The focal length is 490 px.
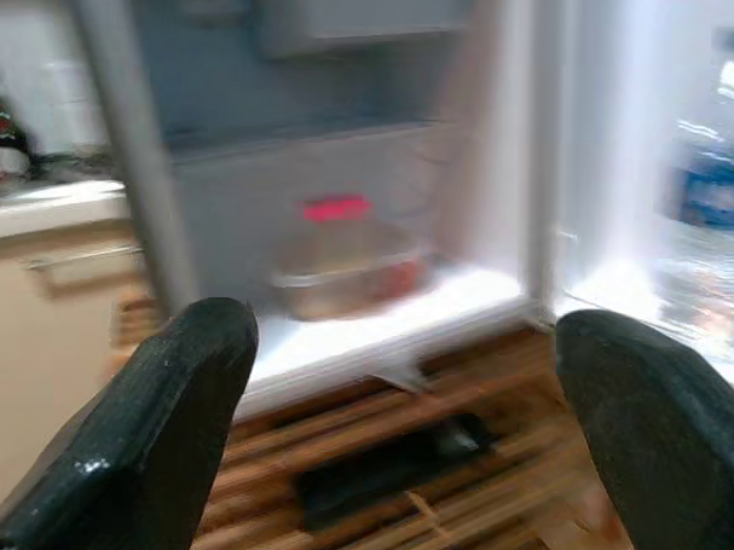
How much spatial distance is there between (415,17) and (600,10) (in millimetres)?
200

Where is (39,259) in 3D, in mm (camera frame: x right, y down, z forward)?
(-509, -24, 755)

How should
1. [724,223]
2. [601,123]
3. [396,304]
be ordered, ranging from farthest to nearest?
[396,304] > [601,123] > [724,223]

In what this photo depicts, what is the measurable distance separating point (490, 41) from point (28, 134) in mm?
1037

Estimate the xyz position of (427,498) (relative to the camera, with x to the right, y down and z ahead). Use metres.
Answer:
(0.072, 0.266, 0.578)

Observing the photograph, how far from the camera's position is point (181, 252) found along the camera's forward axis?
399mm

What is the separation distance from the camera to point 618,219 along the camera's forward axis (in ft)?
1.362

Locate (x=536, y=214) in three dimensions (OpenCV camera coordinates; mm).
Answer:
(177, -63, 514)

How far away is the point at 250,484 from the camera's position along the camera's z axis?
402 millimetres

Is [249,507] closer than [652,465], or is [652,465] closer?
[652,465]

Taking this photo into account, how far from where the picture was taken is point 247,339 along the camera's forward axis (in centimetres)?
9.2

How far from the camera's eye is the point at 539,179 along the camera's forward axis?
497mm

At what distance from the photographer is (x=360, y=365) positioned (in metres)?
0.487

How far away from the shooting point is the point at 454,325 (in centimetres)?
52.1

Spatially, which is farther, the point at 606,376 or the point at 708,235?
the point at 708,235

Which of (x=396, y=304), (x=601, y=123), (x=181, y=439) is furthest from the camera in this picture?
(x=396, y=304)

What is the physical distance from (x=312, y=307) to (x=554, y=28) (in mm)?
344

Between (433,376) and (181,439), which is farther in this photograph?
(433,376)

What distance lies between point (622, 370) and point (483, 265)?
0.544 meters

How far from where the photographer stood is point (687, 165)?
0.304m

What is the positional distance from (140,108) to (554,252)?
342mm

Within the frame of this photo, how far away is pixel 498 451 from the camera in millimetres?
648

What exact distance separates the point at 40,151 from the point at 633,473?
1.303m
